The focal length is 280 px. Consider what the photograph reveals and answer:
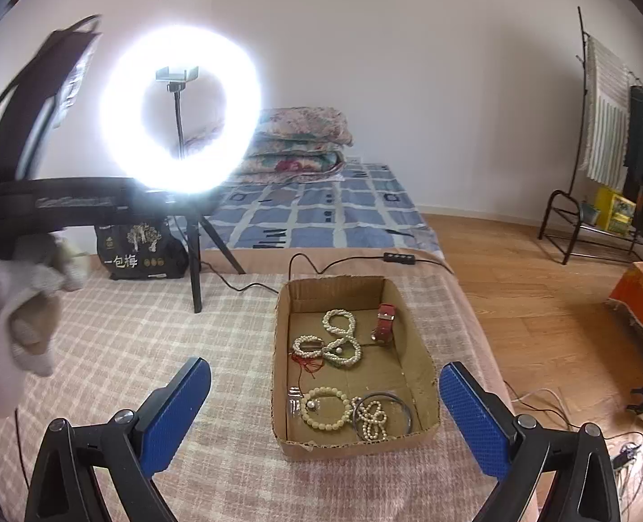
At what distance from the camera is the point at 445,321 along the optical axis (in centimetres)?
41.2

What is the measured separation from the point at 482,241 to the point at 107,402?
1.680 meters

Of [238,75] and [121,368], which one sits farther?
[121,368]

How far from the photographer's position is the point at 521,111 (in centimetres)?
123.3

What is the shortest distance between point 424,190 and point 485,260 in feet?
2.045

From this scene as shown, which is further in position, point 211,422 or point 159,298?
point 159,298

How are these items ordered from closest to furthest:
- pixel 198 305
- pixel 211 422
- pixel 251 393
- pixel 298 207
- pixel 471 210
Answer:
pixel 211 422, pixel 251 393, pixel 198 305, pixel 298 207, pixel 471 210

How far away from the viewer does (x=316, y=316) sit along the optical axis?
1.434 feet

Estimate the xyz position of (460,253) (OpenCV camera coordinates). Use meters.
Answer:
(0.696, -0.046, 1.272)

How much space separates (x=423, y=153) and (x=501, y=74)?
0.790 meters

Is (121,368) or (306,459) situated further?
(121,368)

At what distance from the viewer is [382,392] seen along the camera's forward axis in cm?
30.4

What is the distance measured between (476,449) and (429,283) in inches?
18.32

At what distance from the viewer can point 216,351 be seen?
378 mm

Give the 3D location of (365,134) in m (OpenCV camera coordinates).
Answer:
(0.254, -0.739, 1.482)

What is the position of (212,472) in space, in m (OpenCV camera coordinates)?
(-0.121, 0.231, 0.221)

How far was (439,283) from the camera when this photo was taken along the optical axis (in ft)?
1.629

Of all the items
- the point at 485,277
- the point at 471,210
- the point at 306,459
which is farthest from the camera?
the point at 471,210

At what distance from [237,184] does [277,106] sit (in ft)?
2.058

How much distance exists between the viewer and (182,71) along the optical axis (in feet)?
0.935

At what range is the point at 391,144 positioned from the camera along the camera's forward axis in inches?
58.98

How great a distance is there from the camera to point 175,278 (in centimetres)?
54.4

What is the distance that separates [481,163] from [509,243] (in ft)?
1.760
